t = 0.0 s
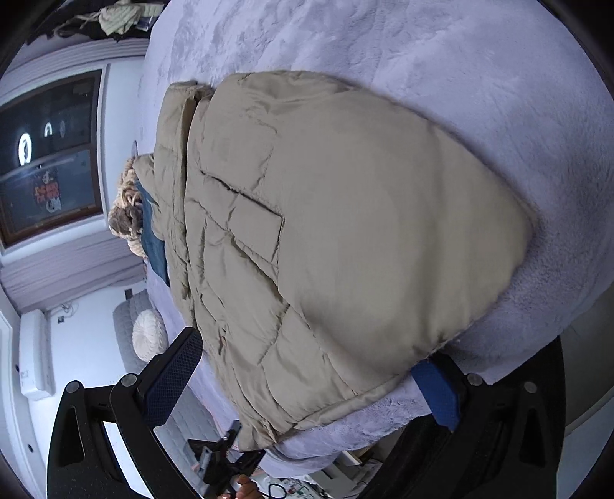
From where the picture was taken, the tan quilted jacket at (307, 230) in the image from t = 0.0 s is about 10 centimetres away.
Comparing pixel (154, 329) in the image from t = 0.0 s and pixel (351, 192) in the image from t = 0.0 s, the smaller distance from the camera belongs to pixel (351, 192) in the image from t = 0.0 s.
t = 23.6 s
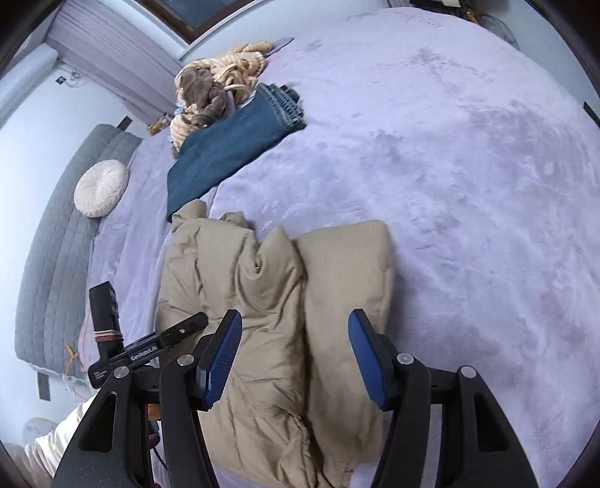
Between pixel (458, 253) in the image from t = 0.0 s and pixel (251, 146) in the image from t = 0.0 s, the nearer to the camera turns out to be pixel (458, 253) in the image from t = 0.0 s.
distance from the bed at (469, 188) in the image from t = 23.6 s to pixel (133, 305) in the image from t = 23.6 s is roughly 72 centimetres
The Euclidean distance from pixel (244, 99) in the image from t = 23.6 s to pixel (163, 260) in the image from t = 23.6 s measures 54 centimetres.
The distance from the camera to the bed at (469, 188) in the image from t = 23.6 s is 20 centimetres.
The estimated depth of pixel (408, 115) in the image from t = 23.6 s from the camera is 29 centimetres.
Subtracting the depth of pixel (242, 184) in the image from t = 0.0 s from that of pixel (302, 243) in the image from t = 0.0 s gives -3 centimetres.
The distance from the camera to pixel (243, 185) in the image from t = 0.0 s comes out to 14 centimetres.
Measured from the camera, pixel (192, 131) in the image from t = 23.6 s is 54 centimetres away.
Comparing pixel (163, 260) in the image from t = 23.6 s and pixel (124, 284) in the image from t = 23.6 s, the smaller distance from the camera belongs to pixel (163, 260) in the image from t = 23.6 s.
